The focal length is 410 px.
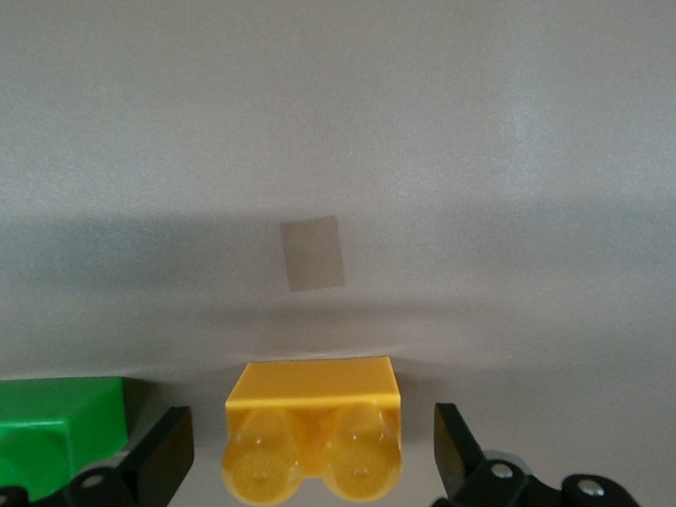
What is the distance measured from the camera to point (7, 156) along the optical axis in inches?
6.49

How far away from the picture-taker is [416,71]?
164 millimetres

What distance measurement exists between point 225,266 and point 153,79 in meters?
0.080

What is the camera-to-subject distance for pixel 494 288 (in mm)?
175

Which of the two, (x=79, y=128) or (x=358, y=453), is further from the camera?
(x=79, y=128)

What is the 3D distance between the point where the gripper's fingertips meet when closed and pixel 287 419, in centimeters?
2.7

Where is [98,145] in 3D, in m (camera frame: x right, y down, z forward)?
(-0.099, -0.046, 0.165)

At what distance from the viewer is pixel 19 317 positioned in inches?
6.79

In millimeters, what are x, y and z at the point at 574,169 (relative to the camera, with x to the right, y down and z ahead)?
(97, -37, 170)

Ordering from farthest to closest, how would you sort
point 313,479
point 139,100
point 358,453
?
point 313,479
point 139,100
point 358,453

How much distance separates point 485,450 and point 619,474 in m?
0.064

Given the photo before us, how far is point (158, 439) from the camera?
125 millimetres

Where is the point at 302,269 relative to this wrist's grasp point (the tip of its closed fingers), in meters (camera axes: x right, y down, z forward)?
(-0.006, -0.057, 0.009)

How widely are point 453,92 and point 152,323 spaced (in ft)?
0.520

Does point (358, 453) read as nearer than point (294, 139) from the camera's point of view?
Yes

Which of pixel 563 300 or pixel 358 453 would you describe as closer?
pixel 358 453

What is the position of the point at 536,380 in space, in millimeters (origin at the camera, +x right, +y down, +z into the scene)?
(86, 54, 180)

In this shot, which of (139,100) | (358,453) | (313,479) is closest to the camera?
(358,453)

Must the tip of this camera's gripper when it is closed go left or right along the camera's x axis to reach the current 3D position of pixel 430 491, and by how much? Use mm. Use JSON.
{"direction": "right", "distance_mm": 51}

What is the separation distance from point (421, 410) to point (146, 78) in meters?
0.181

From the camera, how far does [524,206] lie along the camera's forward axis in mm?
171

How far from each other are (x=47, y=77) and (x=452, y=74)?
162 mm

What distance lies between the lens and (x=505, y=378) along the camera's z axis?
18.0 centimetres

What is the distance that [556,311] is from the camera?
0.177 m

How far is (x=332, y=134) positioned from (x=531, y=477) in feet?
0.441

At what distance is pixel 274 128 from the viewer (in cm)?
16.6

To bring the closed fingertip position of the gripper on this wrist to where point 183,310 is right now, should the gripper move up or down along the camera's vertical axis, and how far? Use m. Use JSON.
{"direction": "up", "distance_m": 0.040}
